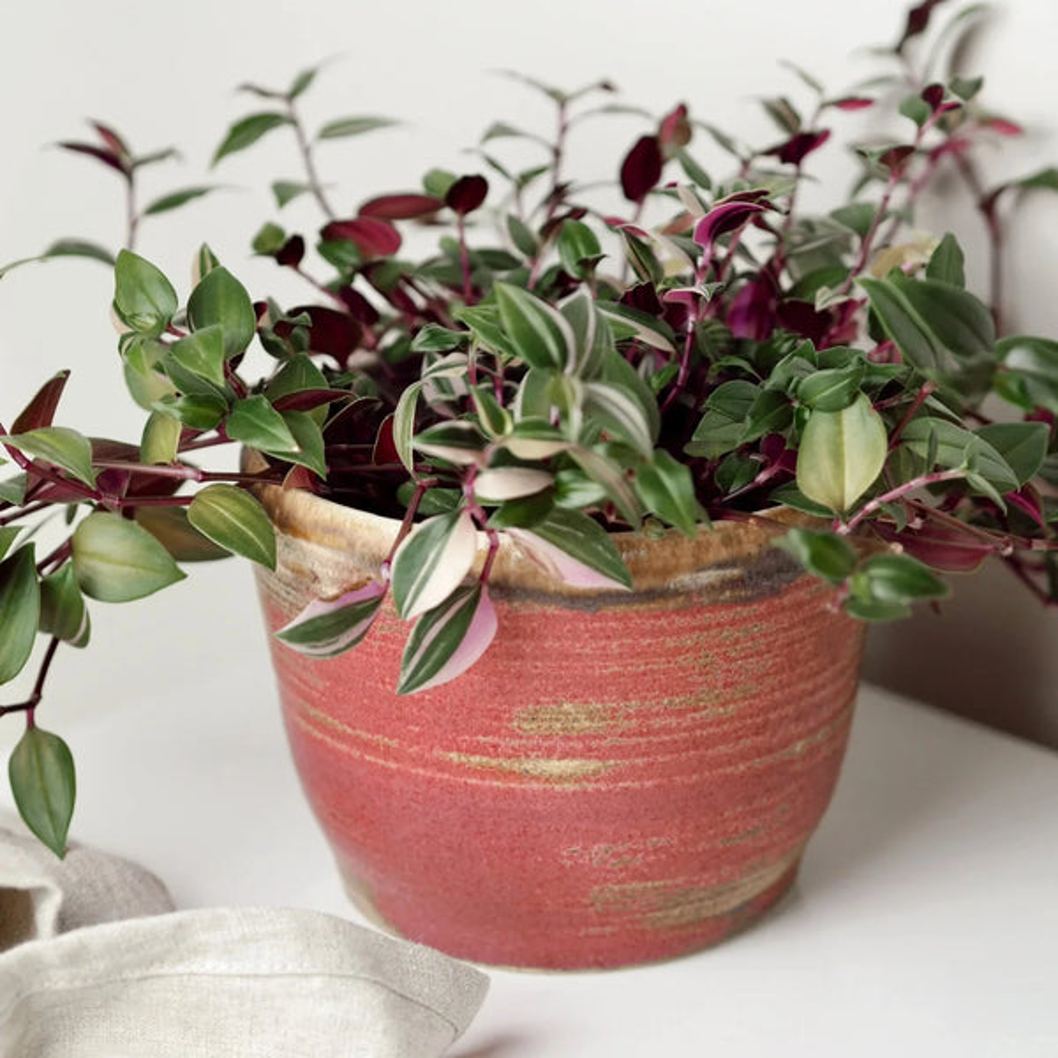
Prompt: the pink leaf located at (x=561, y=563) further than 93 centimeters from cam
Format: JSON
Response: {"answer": false}

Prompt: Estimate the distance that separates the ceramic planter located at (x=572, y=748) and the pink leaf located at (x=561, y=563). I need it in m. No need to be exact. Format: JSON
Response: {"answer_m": 0.09}

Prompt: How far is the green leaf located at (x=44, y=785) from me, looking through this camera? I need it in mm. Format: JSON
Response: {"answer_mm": 762}

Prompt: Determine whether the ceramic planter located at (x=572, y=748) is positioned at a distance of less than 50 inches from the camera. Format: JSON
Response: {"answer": true}

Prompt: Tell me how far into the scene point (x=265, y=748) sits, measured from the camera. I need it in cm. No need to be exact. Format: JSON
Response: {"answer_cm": 102}

